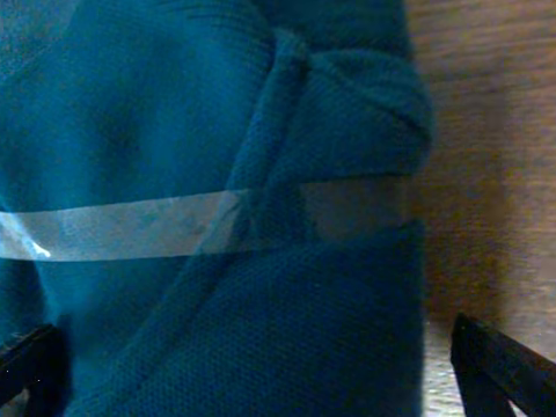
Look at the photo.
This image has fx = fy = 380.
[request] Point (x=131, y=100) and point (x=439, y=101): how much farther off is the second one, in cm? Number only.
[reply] 2.9
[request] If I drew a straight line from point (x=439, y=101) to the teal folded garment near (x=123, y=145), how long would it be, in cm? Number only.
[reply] 9.2
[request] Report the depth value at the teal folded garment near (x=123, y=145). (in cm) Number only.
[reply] 8.8
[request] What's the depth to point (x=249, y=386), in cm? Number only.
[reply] 7.7
